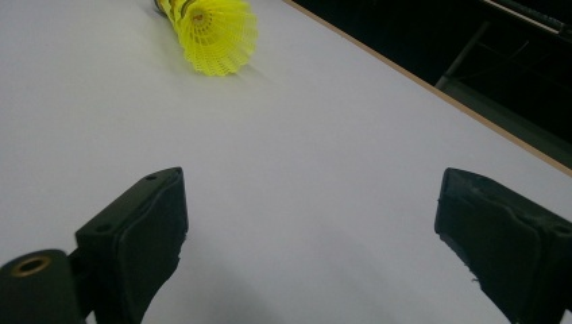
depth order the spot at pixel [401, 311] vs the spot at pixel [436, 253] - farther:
spot at pixel [436, 253]
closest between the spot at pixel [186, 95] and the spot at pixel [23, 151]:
spot at pixel [23, 151]
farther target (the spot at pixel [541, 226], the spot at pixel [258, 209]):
spot at pixel [258, 209]
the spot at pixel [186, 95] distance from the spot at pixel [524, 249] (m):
0.207
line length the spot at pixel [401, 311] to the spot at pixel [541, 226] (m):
0.101
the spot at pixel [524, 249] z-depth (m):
0.065
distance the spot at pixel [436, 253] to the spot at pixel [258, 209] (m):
0.114
